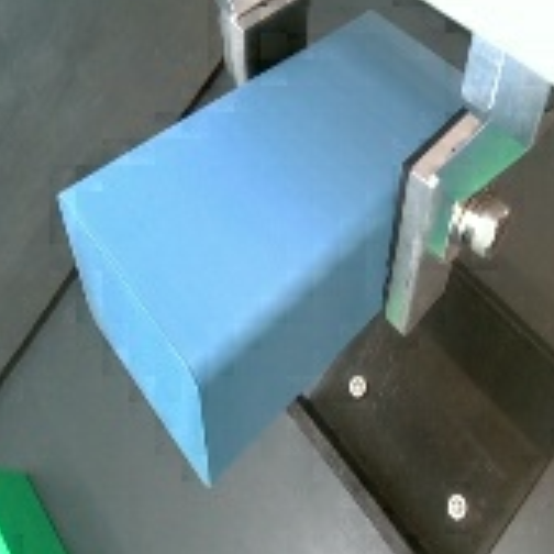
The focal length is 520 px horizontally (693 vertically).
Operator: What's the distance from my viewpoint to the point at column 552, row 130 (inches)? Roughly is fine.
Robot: 12in
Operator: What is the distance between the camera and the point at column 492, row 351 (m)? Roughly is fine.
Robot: 0.27m
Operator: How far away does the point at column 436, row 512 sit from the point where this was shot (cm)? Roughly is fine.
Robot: 27cm
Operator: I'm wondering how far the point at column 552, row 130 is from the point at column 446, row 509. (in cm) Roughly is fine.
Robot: 19cm
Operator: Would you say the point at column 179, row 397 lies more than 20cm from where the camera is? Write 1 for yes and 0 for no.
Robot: 0
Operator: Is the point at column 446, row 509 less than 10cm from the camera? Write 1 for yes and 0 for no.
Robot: 0
